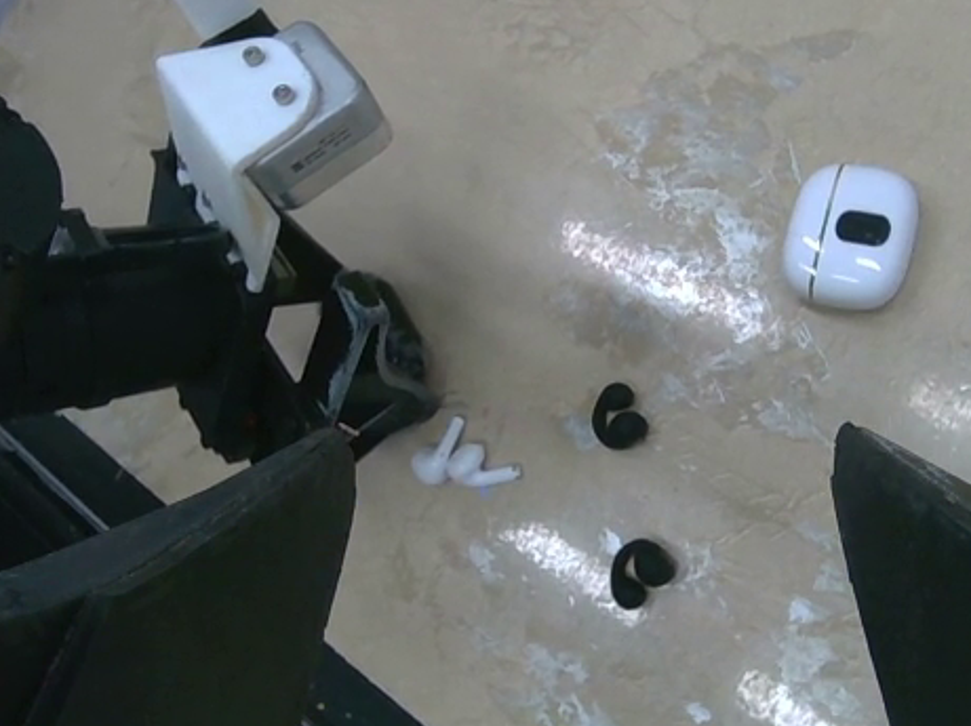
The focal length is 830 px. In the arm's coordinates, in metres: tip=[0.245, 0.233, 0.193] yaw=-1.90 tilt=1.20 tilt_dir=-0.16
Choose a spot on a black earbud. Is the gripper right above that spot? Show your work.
Black earbud: at (620, 432)
Where the gripper would land: (781, 521)
Error right in the image ≈ -0.059 m
Error up in the image ≈ 0.036 m
Image right, in the arm's axes = (cos(yaw), sin(yaw)) = (cos(-1.90), sin(-1.90)) = (-0.323, -0.946)
Image up, in the arm's axes = (-sin(yaw), cos(yaw)) = (0.946, -0.323)
Move = error right × image right + error up × image up = -0.059 × (-0.323, -0.946) + 0.036 × (0.946, -0.323) = (0.053, 0.044) m
Goal = tip + move = (0.245, 0.233) + (0.053, 0.044) = (0.298, 0.277) m
Length of the move = √(0.053² + 0.044²) = 0.069 m
Lined up (within 0.02 m)? 0.069 ≥ 0.02, so no
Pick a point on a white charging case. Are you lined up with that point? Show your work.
White charging case: at (856, 217)
Where the gripper would land: (781, 521)
Error right in the image ≈ 0.038 m
Error up in the image ≈ 0.104 m
Image right, in the arm's axes = (cos(yaw), sin(yaw)) = (cos(-1.90), sin(-1.90)) = (-0.323, -0.946)
Image up, in the arm's axes = (-sin(yaw), cos(yaw)) = (0.946, -0.323)
Move = error right × image right + error up × image up = 0.038 × (-0.323, -0.946) + 0.104 × (0.946, -0.323) = (0.086, -0.070) m
Goal = tip + move = (0.245, 0.233) + (0.086, -0.070) = (0.331, 0.163) m
Length of the move = √(0.086² + (-0.070)²) = 0.111 m
Lined up (within 0.02 m)? 0.111 ≥ 0.02, so no
